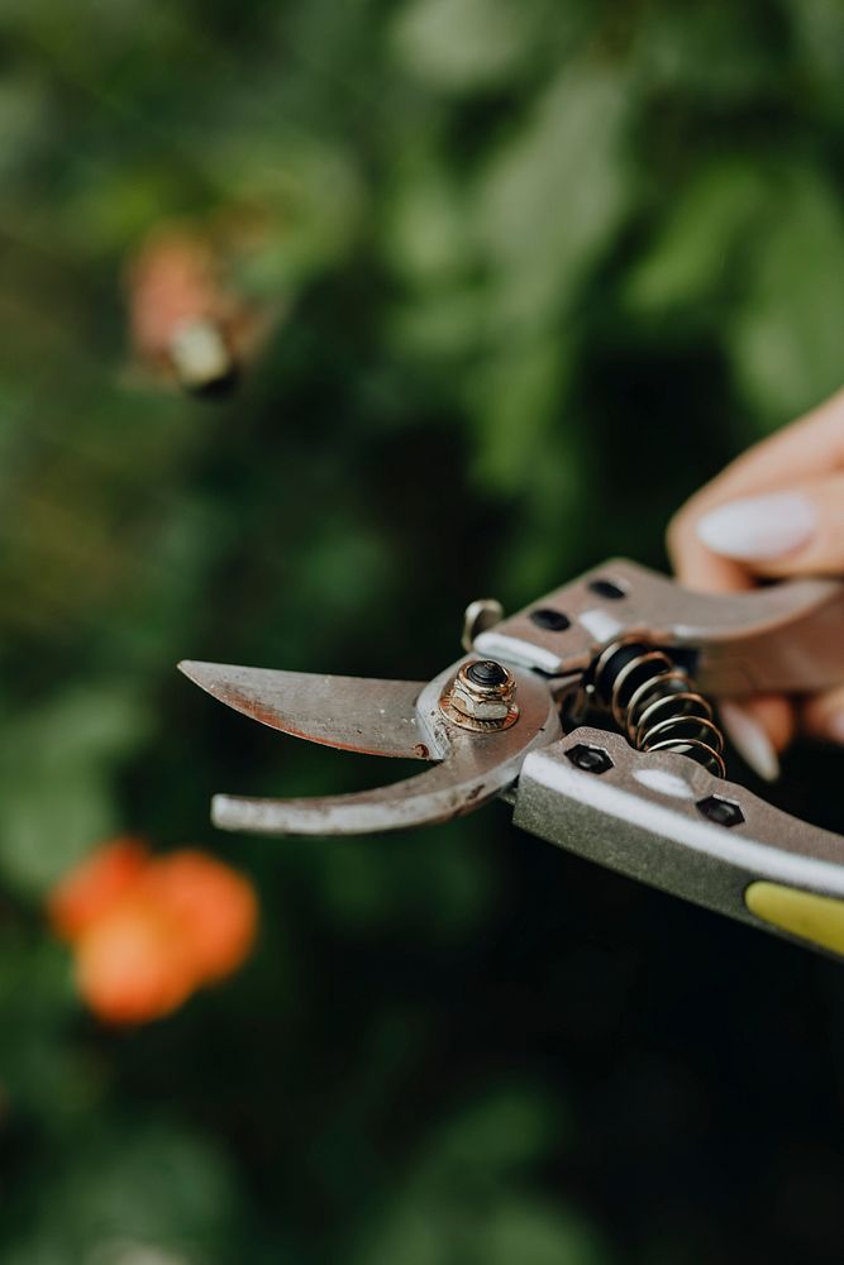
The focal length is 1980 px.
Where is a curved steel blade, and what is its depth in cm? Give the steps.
Position in the image: (414, 793)
Edge pixels: (224, 829), (558, 728)
Size in pixels = √((558 - 224)² + (829 - 728)²) = 349 px
Actual size ≈ 6.3 cm
Depth = focal length · actual size / size in pixels = 1980 · 6.3 / 349 = 35.7 cm
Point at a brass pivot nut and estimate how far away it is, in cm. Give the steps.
Position in the image: (481, 697)
Edge pixels: (443, 712), (515, 683)
Size in pixels = √((515 - 443)² + (712 - 683)²) = 78 px
Actual size ≈ 1.5 cm
Depth = focal length · actual size / size in pixels = 1980 · 1.5 / 78 = 38.1 cm
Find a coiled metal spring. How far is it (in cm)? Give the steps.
Position in the image: (658, 703)
Edge pixels: (602, 653), (725, 769)
Size in pixels = √((725 - 602)² + (769 - 653)²) = 169 px
Actual size ≈ 3.4 cm
Depth = focal length · actual size / size in pixels = 1980 · 3.4 / 169 = 39.8 cm
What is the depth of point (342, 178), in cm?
55.6
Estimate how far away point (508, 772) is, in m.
0.369
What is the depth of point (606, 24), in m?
0.474
